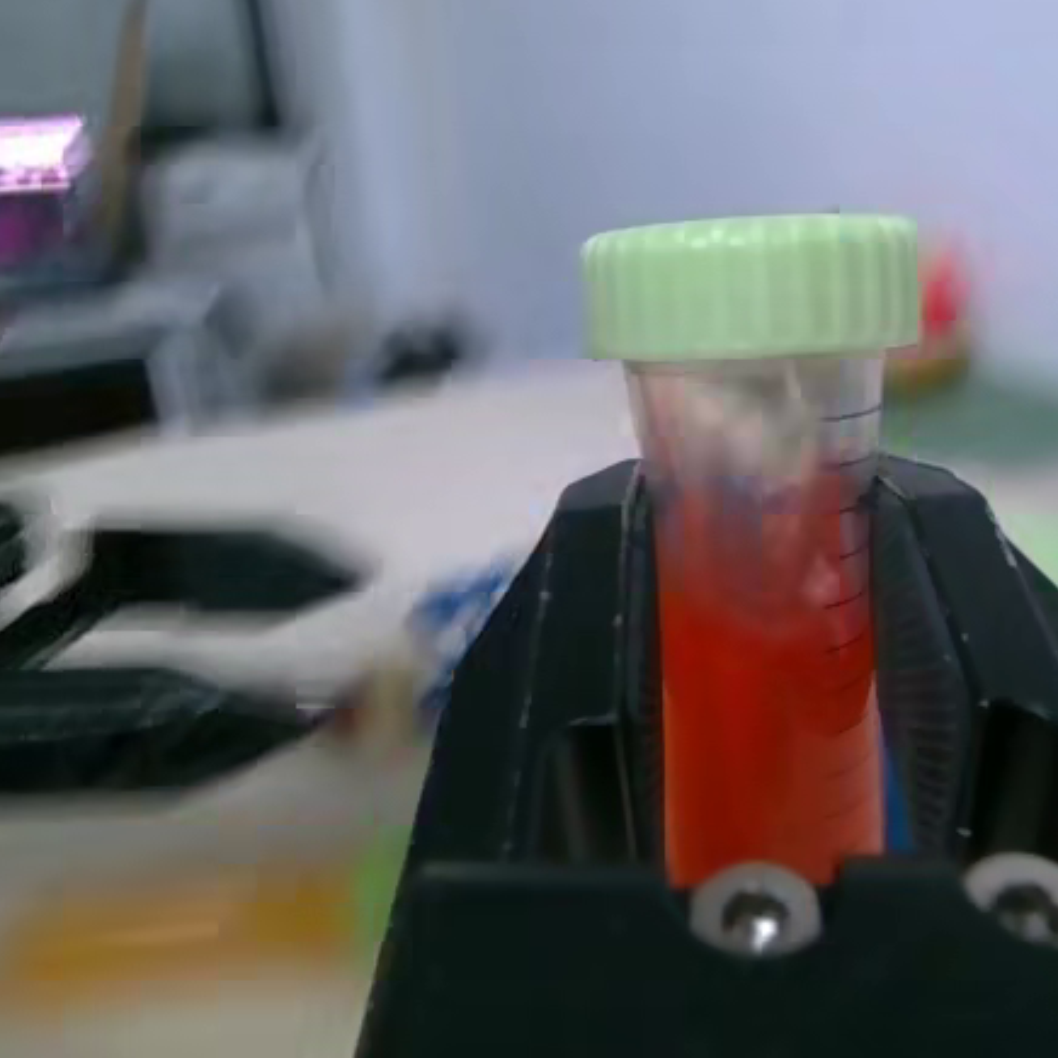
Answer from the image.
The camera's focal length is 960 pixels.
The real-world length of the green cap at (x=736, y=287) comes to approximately 3.0 cm.
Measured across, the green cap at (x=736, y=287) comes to 1.1 cm.
